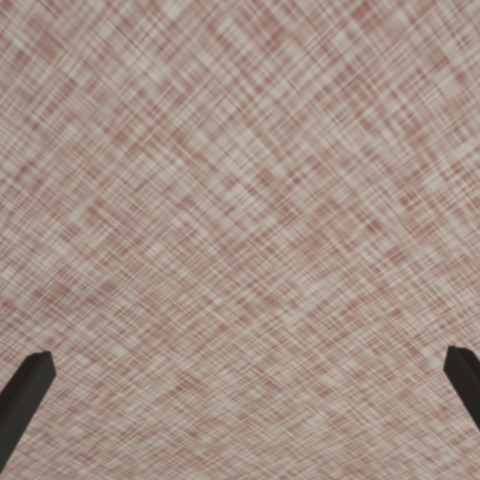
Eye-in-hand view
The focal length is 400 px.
Question: Point (371, 30) is to the right of the end effector, true? Write 1 for yes and 0 for no.
Answer: 1

Question: Along the gripper's forward direction, how far do the fingertips have left to point (342, 355)?
Answer: approx. 0.059 metres

Question: If I wanted my jaws lined up with point (342, 355), how far would I slide sideways?
Answer: 0.040 metres right

Question: gripper pushed 0.033 metres where it points... still short of point (371, 30)? Write 1 for yes and 0 for no.
Answer: 1

